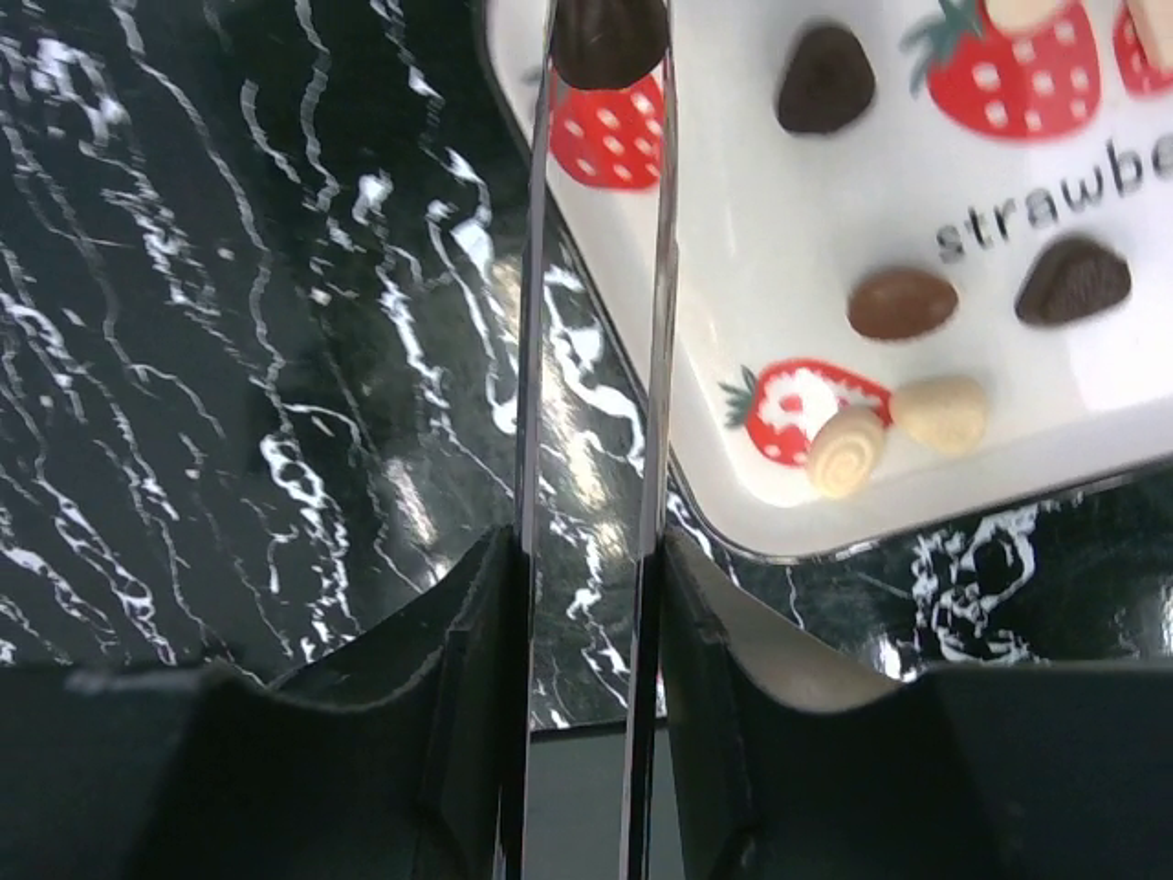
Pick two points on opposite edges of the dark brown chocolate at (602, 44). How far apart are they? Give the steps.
Real size ≈ 3.0 cm
Edges: (552, 44), (666, 44)
Size in pixels = 666 − 552 = 114 px
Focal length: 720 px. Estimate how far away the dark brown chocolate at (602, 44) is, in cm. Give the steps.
Distance = focal length × real size ÷ size in pixels = 720 × 3.0 ÷ 114 = 18.9 cm
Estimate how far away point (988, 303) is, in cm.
25.9
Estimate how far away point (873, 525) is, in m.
0.294
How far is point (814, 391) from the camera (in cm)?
28.5
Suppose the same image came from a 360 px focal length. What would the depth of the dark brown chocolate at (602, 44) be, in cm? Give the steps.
Distance = focal length × real size ÷ size in pixels = 360 × 3.0 ÷ 114 = 9.5 cm
